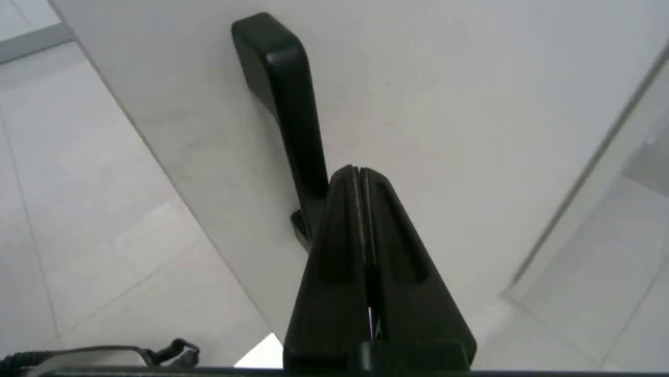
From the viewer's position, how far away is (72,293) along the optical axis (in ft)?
2.676

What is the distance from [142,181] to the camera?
3.553 feet

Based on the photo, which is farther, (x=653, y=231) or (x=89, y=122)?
(x=89, y=122)

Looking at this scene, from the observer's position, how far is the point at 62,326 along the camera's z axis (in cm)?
75.9

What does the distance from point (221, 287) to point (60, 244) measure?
0.498 metres

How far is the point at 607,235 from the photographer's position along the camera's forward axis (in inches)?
32.92

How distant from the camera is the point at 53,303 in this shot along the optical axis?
2.626 feet

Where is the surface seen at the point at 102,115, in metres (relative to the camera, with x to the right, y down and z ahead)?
(-0.934, -0.299, 1.379)

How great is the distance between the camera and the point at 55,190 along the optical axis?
1.081 m

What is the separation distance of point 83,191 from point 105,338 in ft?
1.798

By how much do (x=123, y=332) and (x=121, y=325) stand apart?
0.071 feet

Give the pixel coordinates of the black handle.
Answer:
[282, 105]

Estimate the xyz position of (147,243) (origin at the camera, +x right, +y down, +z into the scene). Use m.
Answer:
(-0.494, 0.142, 0.909)

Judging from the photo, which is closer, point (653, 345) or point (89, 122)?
point (653, 345)

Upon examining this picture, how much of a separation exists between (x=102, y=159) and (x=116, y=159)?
51mm

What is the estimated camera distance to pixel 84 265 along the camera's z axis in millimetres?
871

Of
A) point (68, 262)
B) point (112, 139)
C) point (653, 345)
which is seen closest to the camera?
point (653, 345)

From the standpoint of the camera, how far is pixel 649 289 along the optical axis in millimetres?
743
